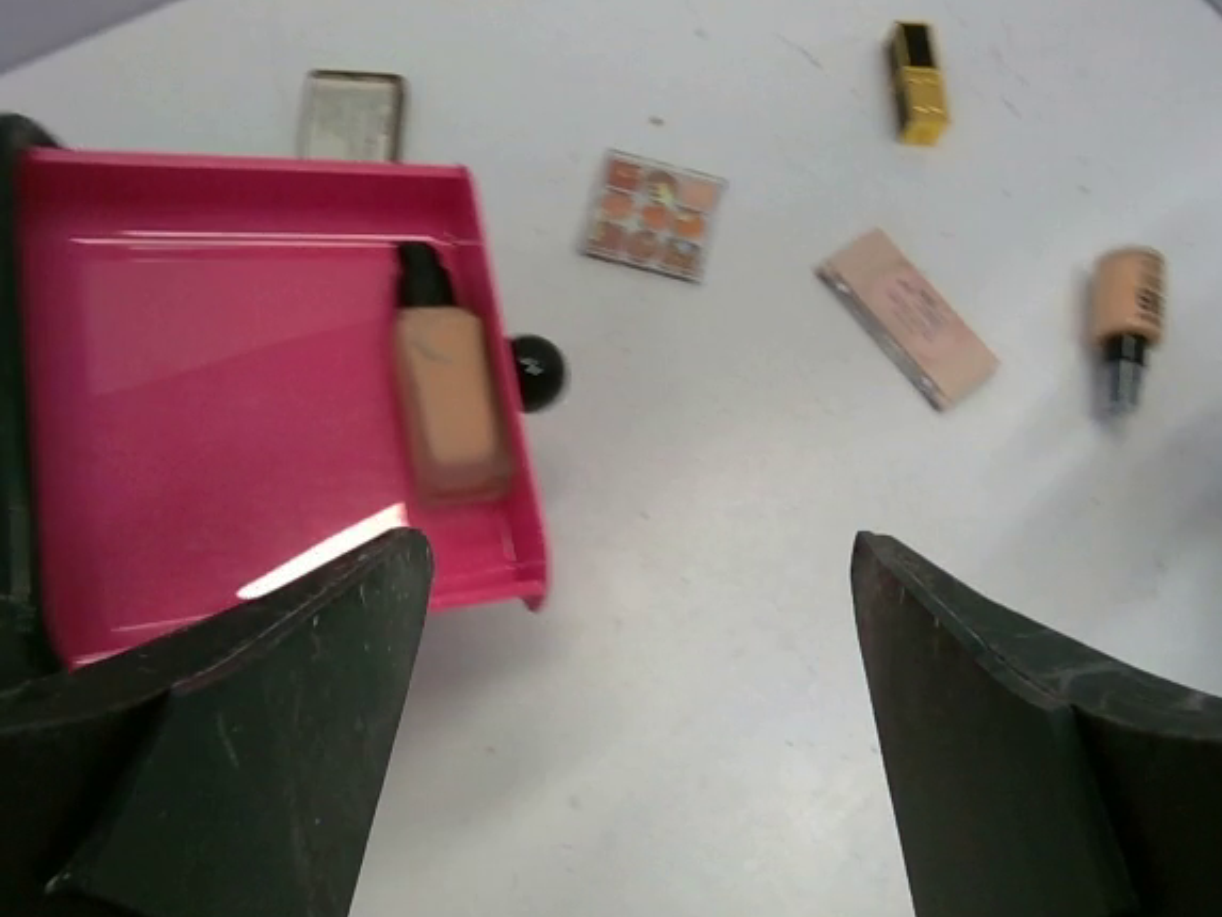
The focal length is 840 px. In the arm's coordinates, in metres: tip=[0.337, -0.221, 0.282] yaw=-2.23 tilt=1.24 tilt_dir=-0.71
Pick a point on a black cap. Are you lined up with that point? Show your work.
Black cap: pixel (423, 280)
Where the gripper would land, going straight down: (588, 683)
Error right in the picture ≈ -0.069 m
Error up in the picture ≈ 0.134 m
Picture right, in the arm's axes = (cos(yaw), sin(yaw)) = (cos(-2.23), sin(-2.23)) = (-0.612, -0.790)
Picture up, in the arm's axes = (-sin(yaw), cos(yaw)) = (0.790, -0.612)
Move = error right * picture right + error up * picture up = -0.069 * (-0.612, -0.790) + 0.134 * (0.790, -0.612) = (0.148, -0.027) m
New position = tip + move = (0.337, -0.221) + (0.148, -0.027) = (0.485, -0.248) m
Distance to move = sqrt(0.148^2 + (-0.027)^2) = 0.150 m
Lined up (within 0.02 m)? 0.150 >= 0.02, so no
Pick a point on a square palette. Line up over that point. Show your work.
Square palette: pixel (651, 214)
Where the gripper would land, going straight down: (588, 683)
Error right in the picture ≈ 0.026 m
Error up in the picture ≈ 0.253 m
Picture right, in the arm's axes = (cos(yaw), sin(yaw)) = (cos(-2.23), sin(-2.23)) = (-0.612, -0.790)
Picture up, in the arm's axes = (-sin(yaw), cos(yaw)) = (0.790, -0.612)
Move = error right * picture right + error up * picture up = 0.026 * (-0.612, -0.790) + 0.253 * (0.790, -0.612) = (0.184, -0.175) m
New position = tip + move = (0.337, -0.221) + (0.184, -0.175) = (0.521, -0.396) m
Distance to move = sqrt(0.184^2 + (-0.175)^2) = 0.254 m
Already lined up (within 0.02 m)? 0.254 >= 0.02, so no
